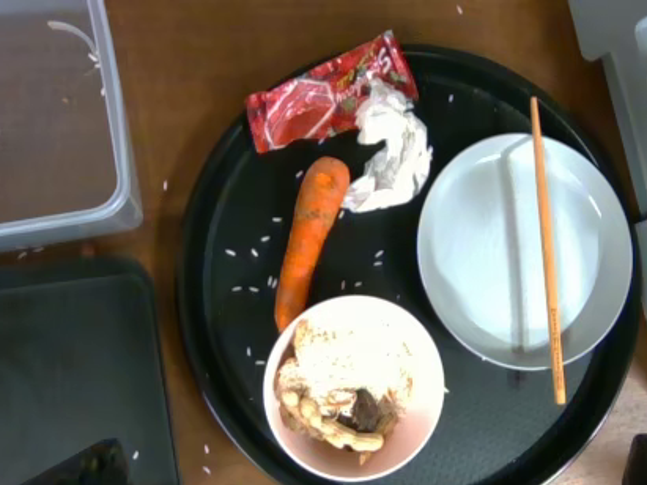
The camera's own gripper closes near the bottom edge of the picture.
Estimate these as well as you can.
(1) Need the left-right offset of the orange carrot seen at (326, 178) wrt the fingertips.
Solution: Estimate: 39 millimeters left.
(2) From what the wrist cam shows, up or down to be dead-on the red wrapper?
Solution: Go up.
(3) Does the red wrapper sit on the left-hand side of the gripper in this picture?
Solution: Yes.
